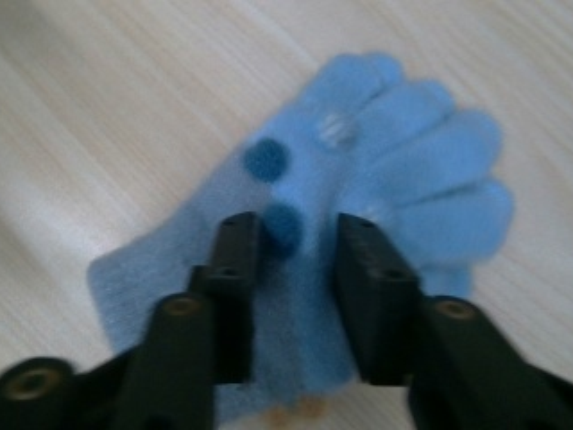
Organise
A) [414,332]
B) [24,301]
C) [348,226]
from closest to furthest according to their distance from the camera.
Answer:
[414,332], [348,226], [24,301]

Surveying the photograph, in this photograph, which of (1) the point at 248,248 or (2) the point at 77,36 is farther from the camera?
(2) the point at 77,36

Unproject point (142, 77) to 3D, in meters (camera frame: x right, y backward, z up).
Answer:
(-0.054, -0.141, 0.051)

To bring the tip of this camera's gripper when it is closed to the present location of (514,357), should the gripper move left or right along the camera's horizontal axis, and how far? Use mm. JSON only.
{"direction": "right", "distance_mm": 32}

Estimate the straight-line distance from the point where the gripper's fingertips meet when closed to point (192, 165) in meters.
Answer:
0.048

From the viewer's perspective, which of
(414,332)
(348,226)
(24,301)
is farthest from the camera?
(24,301)

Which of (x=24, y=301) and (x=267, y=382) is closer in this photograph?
(x=267, y=382)

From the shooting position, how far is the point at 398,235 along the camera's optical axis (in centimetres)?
10.1

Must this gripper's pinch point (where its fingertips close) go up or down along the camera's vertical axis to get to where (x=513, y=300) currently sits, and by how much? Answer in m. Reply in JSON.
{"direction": "down", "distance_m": 0.022}

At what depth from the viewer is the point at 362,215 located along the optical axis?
0.098 metres

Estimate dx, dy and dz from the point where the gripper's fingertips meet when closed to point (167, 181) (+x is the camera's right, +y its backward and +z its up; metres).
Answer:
(-0.043, -0.024, 0.018)

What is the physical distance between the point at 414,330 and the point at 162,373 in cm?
4.2

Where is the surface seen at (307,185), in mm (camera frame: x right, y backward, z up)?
(5, -90, 7)

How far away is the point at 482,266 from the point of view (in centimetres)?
13.6

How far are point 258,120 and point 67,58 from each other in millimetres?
78

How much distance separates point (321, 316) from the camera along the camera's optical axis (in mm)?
92

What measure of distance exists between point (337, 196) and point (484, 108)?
0.263ft

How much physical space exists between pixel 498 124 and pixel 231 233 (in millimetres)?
108

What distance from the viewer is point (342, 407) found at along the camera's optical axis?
13.0 centimetres

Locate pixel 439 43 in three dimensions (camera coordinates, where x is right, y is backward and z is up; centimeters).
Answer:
(5.5, -14.4, 6.2)

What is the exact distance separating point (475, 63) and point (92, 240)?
151mm

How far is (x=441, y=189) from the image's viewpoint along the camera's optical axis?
10.4cm

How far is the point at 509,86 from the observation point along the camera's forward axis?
143mm

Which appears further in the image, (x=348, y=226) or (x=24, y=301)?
(x=24, y=301)

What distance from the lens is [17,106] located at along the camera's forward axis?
0.139 metres

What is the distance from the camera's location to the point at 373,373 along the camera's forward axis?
71 mm

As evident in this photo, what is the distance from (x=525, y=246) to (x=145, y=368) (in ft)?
0.432
